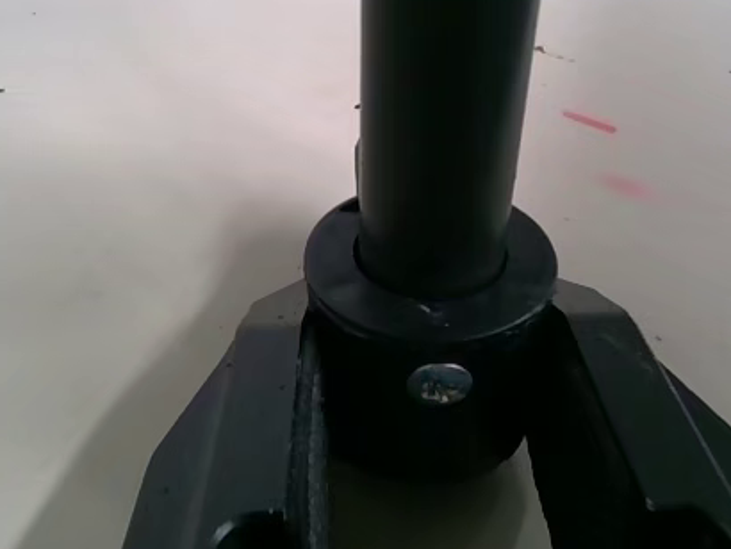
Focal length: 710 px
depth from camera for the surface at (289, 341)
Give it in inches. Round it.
Around 3 in

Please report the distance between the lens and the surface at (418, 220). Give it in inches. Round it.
Around 3 in

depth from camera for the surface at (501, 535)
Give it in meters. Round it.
Around 0.09 m

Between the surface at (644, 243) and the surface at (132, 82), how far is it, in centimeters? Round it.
Around 10 cm

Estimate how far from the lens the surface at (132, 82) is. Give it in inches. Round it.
Around 5 in

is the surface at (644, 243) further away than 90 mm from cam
Yes

